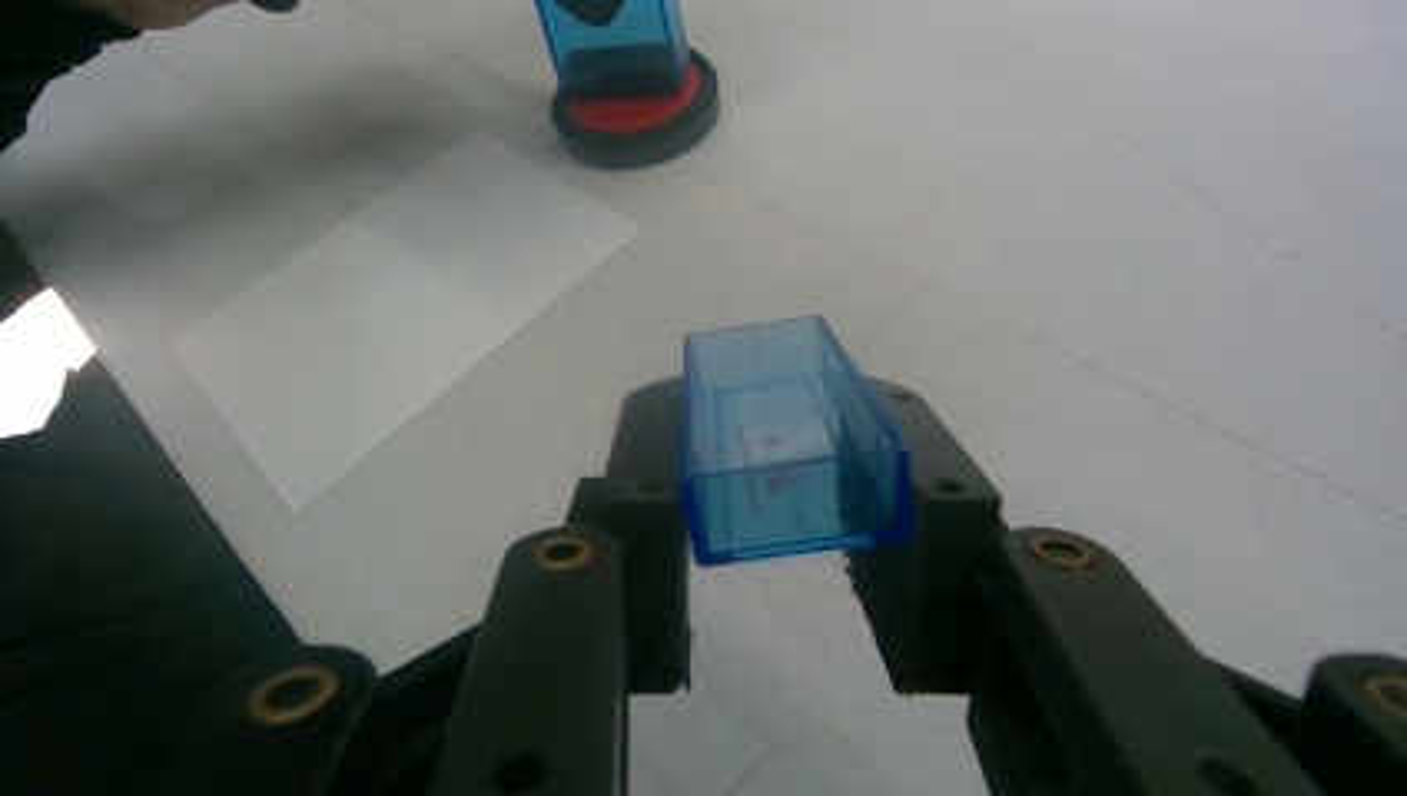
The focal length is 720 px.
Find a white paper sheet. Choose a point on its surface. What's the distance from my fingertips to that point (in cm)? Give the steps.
Where the fingertips would meet: at (758, 438), depth: about 11.2 cm
White paper sheet: at (360, 330), depth: about 25.6 cm
Forward = object depth - fingertip depth = 25.6 - 11.2 = 14.4 cm
Right of the fingertips: about -13.0 cm
Down from the fingertips: about -3.0 cm
Distance = sqrt(forward^2 + right^2 + down^2) = sqrt(14.4^2 + (-13.0)^2 + (-3.0)^2) = 19.6 cm
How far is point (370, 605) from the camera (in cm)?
19.7
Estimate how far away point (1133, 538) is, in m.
0.176
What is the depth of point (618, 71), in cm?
27.4
